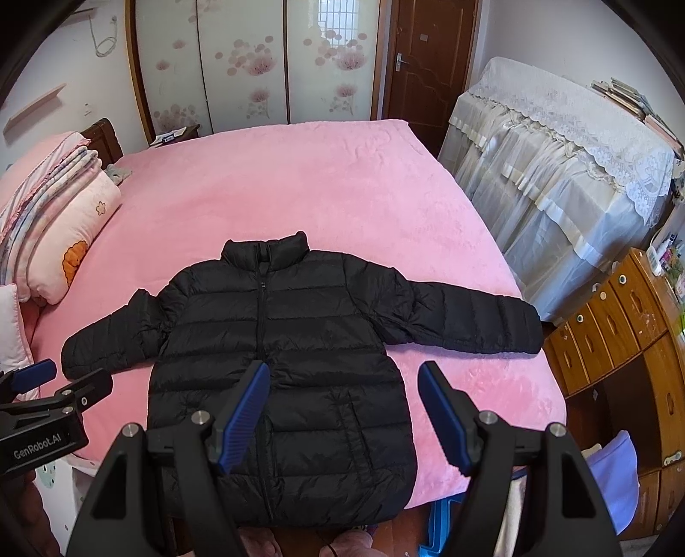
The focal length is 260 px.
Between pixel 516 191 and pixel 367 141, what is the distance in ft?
2.540

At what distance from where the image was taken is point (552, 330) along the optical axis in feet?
3.656

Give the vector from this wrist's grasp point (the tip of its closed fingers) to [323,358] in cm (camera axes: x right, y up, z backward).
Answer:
(-3.5, -7.5, -30.6)

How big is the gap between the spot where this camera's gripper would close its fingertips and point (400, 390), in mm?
316

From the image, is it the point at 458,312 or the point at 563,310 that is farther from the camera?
the point at 563,310

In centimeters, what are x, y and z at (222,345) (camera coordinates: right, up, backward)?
(-22.6, -9.7, -44.4)

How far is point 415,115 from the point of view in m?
2.313

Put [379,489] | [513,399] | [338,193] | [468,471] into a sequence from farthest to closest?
[338,193] → [513,399] → [379,489] → [468,471]

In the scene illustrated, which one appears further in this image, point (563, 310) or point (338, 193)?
point (563, 310)

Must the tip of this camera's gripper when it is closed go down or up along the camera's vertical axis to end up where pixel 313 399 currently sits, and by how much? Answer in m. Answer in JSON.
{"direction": "down", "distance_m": 0.137}

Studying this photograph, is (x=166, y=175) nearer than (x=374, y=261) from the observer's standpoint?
No

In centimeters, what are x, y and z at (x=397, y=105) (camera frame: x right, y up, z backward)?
(56.6, 197.2, -220.4)

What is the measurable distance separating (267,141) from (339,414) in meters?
1.243

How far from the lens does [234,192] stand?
82.1cm

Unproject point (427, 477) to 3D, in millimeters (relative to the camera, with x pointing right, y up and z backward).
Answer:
(145, -322, -358)

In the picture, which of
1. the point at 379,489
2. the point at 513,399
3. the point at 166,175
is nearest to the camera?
the point at 379,489

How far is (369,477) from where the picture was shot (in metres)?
0.335

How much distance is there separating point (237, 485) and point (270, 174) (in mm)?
954

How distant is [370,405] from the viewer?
1.298 feet

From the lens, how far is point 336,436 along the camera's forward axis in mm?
372

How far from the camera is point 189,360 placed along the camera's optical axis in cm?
40.9

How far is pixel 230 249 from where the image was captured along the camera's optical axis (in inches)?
22.81

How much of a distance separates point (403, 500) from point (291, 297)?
42.6cm

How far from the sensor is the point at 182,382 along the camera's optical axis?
380 mm

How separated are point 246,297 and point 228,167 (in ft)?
2.497

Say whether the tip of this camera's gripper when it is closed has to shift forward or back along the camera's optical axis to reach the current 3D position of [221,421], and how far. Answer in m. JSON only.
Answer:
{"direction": "back", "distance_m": 0.054}

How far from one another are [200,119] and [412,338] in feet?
7.697
